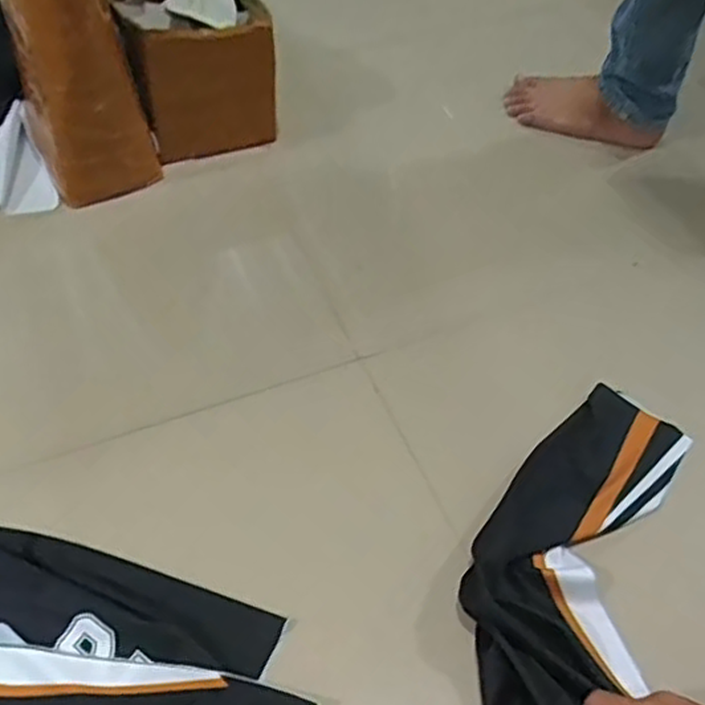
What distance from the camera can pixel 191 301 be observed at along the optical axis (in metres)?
0.874

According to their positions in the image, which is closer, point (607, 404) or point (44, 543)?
point (44, 543)

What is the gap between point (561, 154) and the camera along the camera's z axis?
1085mm

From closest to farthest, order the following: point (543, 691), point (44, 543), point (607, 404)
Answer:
point (543, 691), point (44, 543), point (607, 404)

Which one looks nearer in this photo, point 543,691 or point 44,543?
point 543,691

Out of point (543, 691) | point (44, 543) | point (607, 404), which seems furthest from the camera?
point (607, 404)

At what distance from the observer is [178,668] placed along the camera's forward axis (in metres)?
0.617

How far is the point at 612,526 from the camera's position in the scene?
0.694 metres

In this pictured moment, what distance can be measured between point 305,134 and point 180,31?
0.469m

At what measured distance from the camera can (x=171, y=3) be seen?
100.5 cm

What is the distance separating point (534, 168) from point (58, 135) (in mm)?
637

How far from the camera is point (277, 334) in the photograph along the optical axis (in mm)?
855

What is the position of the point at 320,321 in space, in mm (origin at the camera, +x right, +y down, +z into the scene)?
(-35, -31, 856)

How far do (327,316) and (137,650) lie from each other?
40.4 cm

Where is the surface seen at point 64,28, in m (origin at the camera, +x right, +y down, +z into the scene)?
(-0.288, -0.321, 0.824)

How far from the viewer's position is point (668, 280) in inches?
36.48

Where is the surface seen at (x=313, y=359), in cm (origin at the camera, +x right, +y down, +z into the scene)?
(-4.1, 1.1, 83.9)

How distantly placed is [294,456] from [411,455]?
0.386ft

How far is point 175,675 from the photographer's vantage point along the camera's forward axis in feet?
2.013

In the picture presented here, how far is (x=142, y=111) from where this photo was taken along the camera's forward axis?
979 mm

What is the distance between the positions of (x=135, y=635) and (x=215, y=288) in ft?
1.285

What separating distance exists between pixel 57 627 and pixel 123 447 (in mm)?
184
